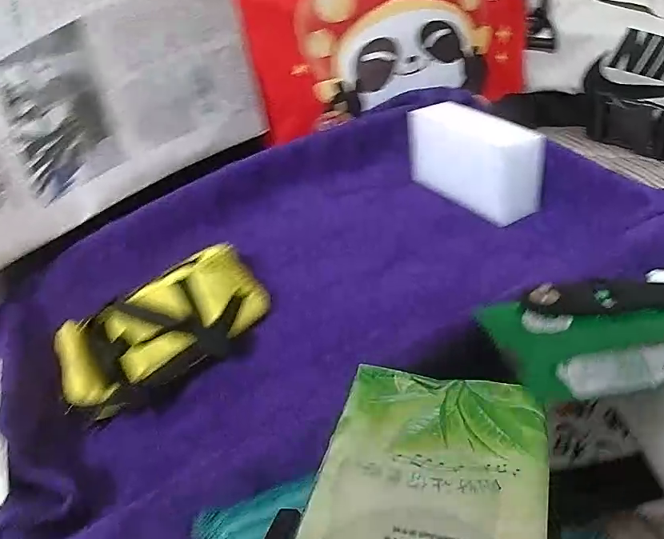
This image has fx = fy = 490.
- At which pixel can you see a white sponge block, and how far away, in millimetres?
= (473, 161), 263 millimetres
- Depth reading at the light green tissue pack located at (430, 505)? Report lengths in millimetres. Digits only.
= 87
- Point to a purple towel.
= (307, 257)
